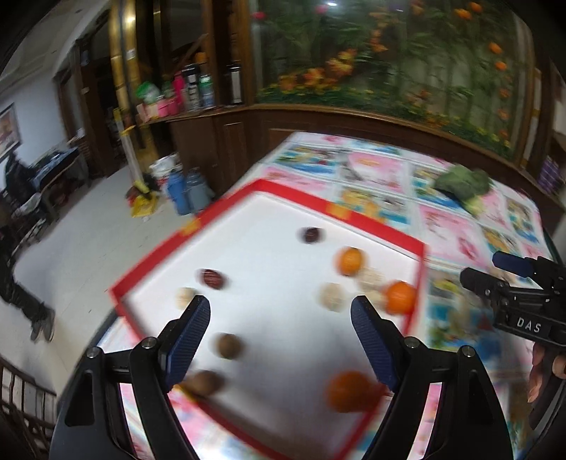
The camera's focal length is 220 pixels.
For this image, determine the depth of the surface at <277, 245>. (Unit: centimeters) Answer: Around 25.2 centimeters.
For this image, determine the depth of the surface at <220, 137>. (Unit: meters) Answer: 1.234 meters from the camera.
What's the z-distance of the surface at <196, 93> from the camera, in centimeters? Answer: 125.1 centimeters.
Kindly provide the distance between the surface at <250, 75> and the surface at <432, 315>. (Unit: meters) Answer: Roughly 1.399 meters.
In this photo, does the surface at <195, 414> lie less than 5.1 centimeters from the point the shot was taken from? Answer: no
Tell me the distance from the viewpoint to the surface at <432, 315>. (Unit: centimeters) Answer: That's 18.1 centimeters.
